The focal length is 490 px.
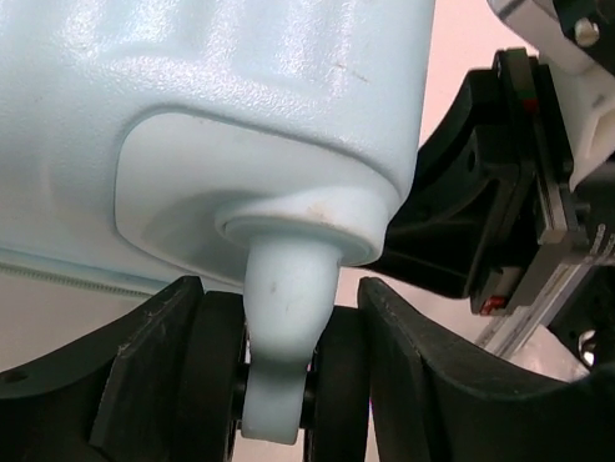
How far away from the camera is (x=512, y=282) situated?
0.196 m

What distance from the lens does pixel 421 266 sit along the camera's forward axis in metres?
0.224

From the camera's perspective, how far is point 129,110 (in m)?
0.112

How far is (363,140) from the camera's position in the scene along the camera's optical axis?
11.8cm

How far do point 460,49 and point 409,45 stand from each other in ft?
1.128

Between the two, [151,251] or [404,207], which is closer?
[151,251]

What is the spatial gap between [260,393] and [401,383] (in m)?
0.042

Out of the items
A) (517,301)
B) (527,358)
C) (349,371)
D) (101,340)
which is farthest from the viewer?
(527,358)

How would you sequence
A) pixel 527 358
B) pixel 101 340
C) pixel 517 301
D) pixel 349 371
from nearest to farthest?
pixel 101 340 < pixel 349 371 < pixel 517 301 < pixel 527 358

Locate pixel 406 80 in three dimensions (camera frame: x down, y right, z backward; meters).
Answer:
(-0.040, 0.026, -0.128)

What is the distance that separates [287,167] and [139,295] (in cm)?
22.0

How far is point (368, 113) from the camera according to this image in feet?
0.395

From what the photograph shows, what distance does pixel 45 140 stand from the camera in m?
0.116

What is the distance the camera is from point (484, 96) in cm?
18.0

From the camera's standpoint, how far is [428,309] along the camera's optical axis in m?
0.374

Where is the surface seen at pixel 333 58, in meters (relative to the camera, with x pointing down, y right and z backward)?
(-0.043, 0.006, -0.121)

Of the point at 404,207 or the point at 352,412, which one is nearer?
the point at 352,412

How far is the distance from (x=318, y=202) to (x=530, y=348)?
0.337 m

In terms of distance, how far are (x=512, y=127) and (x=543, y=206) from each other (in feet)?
0.099

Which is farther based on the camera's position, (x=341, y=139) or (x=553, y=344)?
(x=553, y=344)

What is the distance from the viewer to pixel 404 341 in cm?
9.4

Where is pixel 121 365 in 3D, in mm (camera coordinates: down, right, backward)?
(23, -33, -84)

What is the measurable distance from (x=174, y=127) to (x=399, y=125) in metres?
0.056
